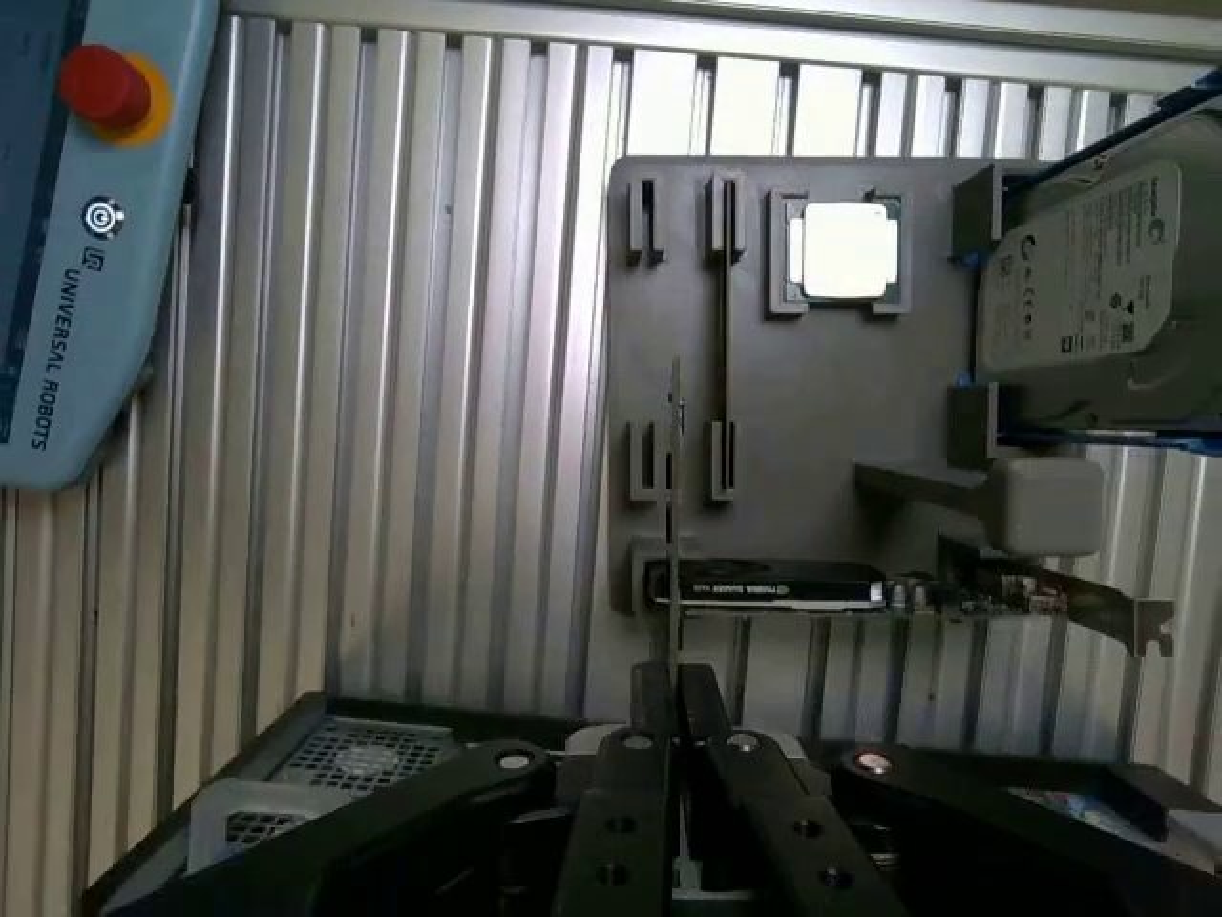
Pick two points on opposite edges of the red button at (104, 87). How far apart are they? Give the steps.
Physical size ≈ 2.9 cm
Opposite edges: (82, 118), (125, 60)
Apparent size = √((125 − 82)² + (118 − 60)²) = 72 px
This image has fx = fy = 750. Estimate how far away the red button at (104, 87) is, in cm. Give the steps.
Depth = focal length × physical size ÷ apparent size = 750 × 2.9 ÷ 72 = 30.2 cm
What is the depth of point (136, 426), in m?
0.357
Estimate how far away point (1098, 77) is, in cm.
35.8
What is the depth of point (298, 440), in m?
0.360
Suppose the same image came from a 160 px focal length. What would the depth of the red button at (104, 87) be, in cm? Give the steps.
Depth = focal length × physical size ÷ apparent size = 160 × 2.9 ÷ 72 = 6.4 cm
